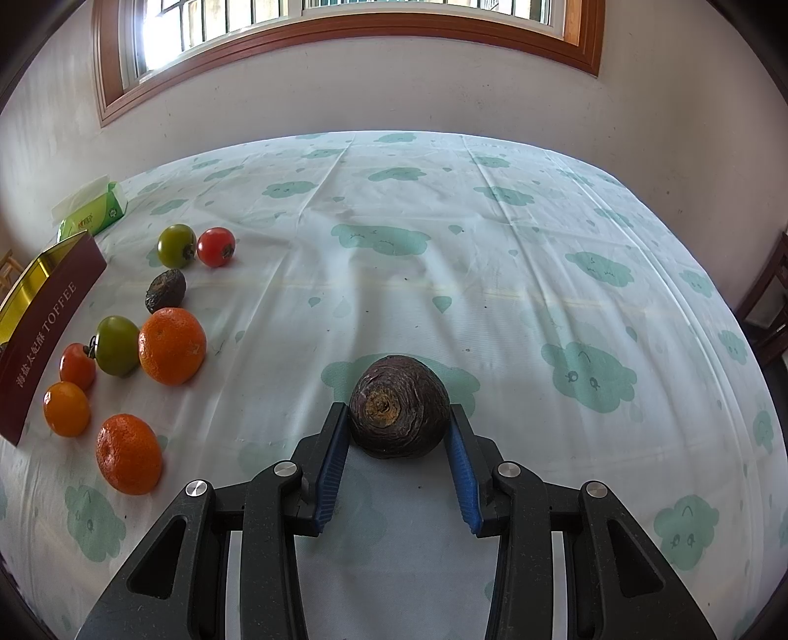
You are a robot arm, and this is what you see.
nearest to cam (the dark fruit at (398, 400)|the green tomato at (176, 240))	The dark fruit.
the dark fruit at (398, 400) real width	38 mm.
